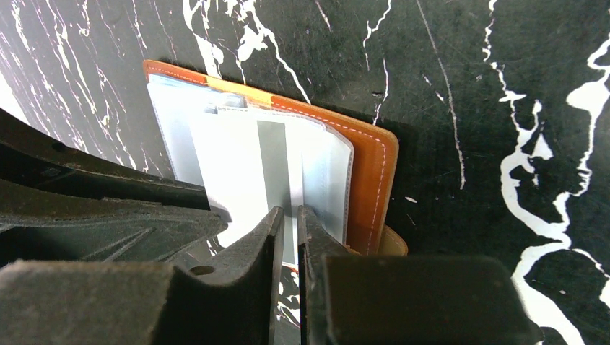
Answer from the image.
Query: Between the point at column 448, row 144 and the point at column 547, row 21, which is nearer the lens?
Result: point at column 547, row 21
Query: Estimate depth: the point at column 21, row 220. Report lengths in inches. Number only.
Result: 4.5
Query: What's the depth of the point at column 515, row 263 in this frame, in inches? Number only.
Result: 3.9
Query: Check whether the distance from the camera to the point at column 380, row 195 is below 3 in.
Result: no
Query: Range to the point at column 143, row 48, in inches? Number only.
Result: 7.3
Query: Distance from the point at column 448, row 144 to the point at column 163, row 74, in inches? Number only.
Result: 6.1
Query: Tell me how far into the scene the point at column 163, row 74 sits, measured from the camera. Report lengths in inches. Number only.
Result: 6.9
